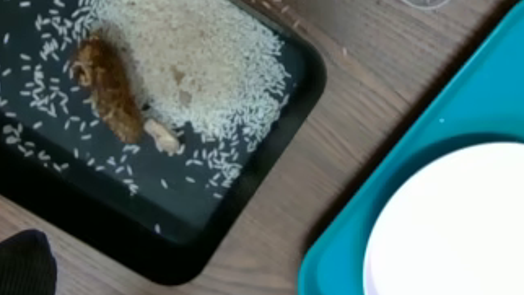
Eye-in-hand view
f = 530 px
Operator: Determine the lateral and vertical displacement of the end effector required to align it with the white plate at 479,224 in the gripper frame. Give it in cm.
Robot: Go 12.5 cm to the right and 19.8 cm down.
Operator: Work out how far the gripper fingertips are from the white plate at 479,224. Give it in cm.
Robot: About 32.8 cm from the white plate at 479,224.
